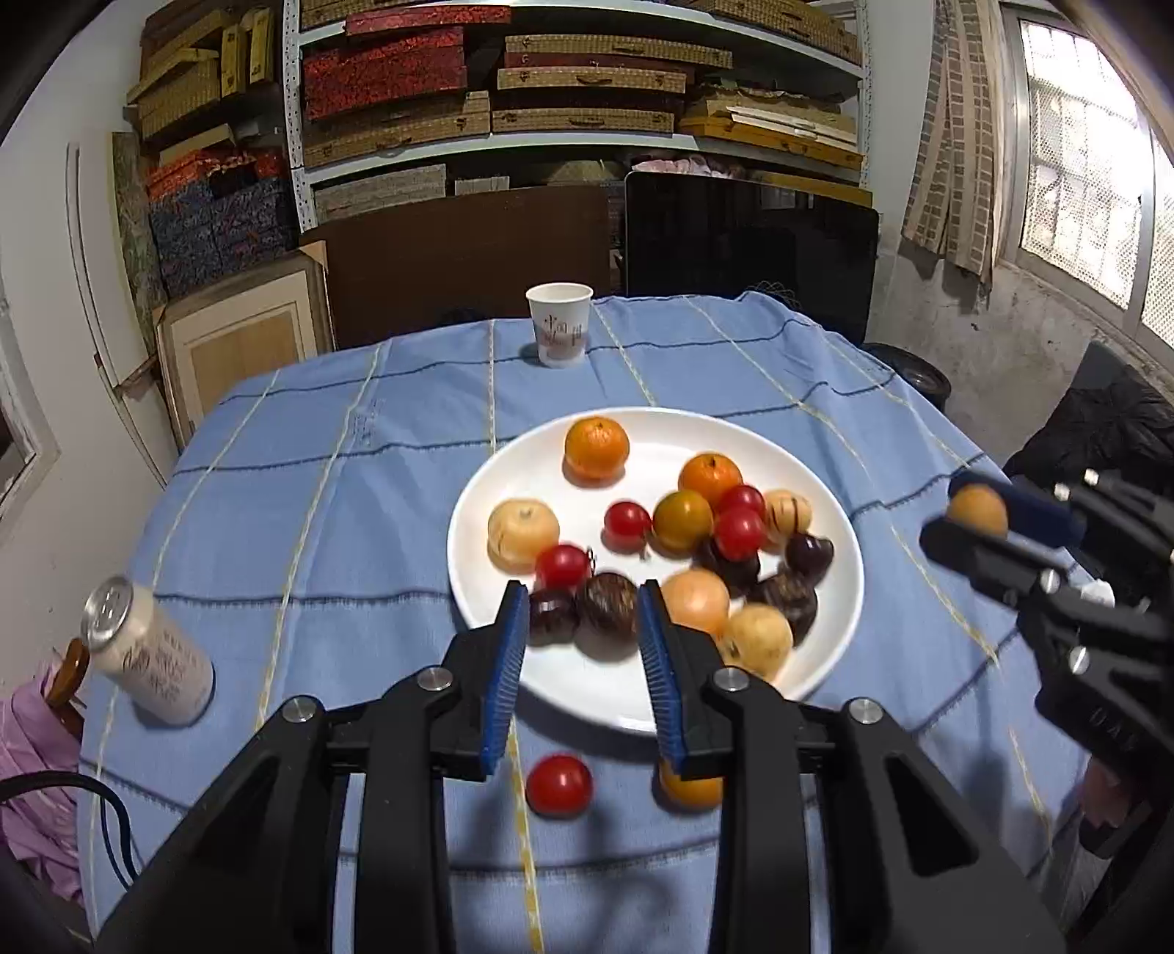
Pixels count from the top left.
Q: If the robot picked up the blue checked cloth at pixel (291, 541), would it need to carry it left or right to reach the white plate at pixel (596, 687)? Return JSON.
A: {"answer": "right"}
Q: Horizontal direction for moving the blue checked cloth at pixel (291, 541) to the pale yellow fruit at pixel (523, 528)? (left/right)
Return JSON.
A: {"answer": "right"}
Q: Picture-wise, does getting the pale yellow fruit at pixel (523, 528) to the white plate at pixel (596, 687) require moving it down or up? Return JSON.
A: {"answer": "down"}
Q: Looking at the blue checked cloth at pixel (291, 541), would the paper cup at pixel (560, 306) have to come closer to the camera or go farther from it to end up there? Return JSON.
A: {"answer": "closer"}
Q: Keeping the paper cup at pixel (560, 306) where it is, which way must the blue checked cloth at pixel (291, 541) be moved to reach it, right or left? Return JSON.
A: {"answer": "right"}
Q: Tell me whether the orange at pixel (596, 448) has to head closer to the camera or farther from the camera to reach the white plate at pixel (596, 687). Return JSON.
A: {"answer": "closer"}
